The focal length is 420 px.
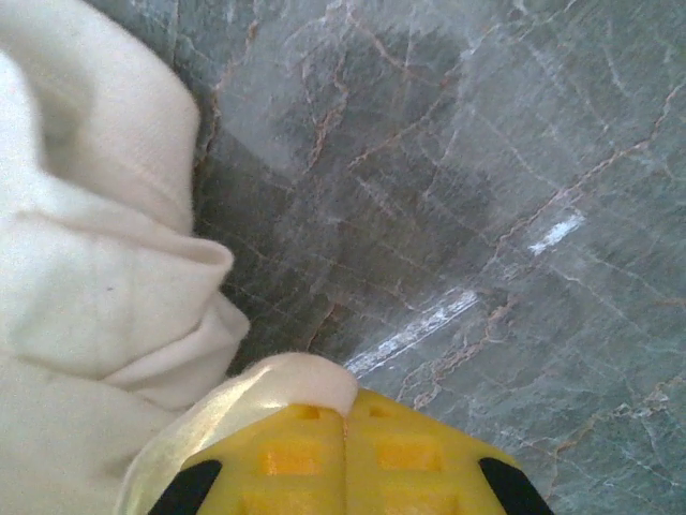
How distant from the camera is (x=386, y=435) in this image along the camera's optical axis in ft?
0.23

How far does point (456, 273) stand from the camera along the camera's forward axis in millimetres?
110

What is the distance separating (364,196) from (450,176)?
21 mm

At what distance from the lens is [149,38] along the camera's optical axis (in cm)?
9.6

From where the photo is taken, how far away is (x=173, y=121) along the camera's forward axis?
9.1 cm

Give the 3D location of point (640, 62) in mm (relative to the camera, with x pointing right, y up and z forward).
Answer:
(63, 41, 89)

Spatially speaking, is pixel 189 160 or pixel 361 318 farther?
pixel 361 318

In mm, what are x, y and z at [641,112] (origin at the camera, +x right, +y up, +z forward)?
(65, 31, 92)

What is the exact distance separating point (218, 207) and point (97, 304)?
1.49 inches

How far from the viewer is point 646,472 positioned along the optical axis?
0.420 ft

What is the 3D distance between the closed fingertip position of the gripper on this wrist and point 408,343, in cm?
3.2

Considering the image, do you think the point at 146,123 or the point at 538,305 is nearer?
the point at 146,123

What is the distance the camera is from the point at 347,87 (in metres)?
0.10

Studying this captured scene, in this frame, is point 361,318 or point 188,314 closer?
point 188,314

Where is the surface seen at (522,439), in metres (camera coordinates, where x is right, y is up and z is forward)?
(0.054, -0.057, 0.128)

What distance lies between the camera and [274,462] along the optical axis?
0.231 feet

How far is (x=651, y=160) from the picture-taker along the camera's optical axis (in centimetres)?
9.5

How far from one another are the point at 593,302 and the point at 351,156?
74 millimetres

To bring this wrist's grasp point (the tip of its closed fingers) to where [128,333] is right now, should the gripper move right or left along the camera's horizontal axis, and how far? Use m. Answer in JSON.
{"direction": "left", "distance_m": 0.046}

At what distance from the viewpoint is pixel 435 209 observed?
4.11 inches

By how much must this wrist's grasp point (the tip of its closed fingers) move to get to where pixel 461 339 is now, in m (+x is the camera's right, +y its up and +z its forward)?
(0.031, 0.011, 0.024)

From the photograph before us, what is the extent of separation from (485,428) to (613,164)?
0.08m

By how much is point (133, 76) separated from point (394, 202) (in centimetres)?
6.5

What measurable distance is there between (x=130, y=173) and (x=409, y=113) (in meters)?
0.06

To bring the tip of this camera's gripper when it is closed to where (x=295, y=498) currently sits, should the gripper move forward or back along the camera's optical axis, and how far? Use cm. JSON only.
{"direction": "back", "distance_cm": 3.5}
